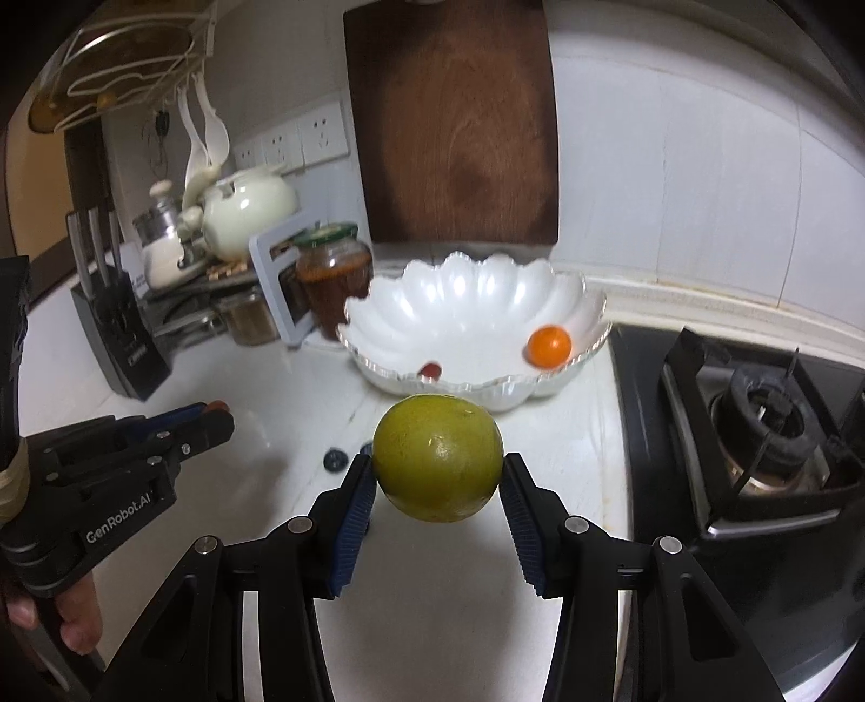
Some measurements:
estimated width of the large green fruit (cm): 4.3
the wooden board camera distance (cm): 32.0
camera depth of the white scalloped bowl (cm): 43.5
